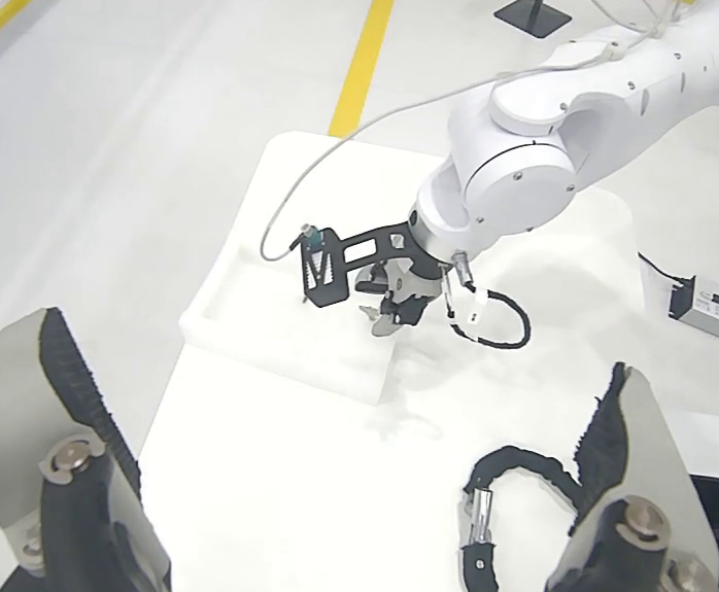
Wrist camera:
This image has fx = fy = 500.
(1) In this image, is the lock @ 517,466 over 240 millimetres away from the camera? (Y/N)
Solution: Y
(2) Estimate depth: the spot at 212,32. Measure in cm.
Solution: 213.0 centimetres
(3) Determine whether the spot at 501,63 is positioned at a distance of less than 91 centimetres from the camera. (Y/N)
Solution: N
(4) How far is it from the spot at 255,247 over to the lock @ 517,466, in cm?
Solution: 41.2 centimetres
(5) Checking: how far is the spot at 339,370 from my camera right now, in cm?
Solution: 56.3 centimetres
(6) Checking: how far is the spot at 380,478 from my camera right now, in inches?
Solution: 21.0 inches
